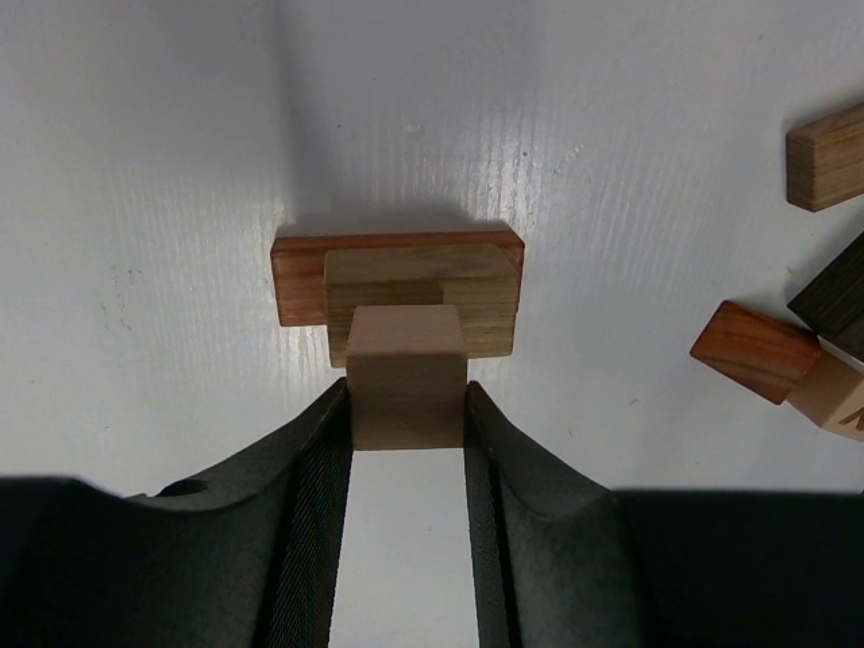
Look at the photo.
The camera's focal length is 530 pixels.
what's the forward distance to the tan wood block at <829, 394> from the fingertips along the gripper's axis
In metres, please. Number only.
Answer: 0.048
The tan wood block at <829, 394> — left of the gripper or not?
Answer: no
Say how far the tool tip is from the small tan cube at <407, 354>. In metres, please. Number only.
Answer: 0.023
